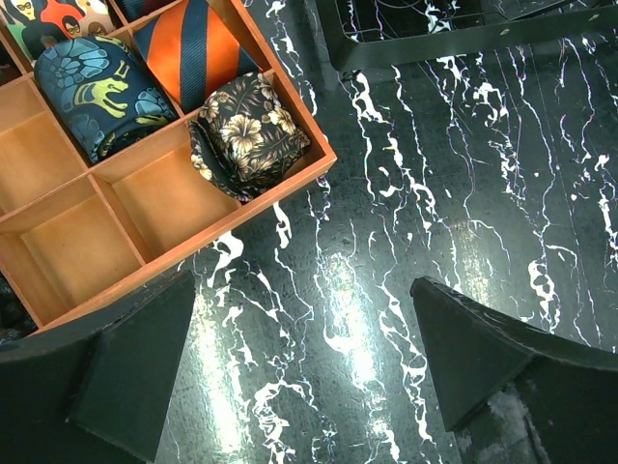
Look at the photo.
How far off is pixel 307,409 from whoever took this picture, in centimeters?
34.2cm
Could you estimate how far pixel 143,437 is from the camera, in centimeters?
11.1cm
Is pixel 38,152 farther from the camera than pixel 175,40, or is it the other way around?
pixel 38,152
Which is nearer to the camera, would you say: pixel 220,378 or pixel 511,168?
pixel 220,378
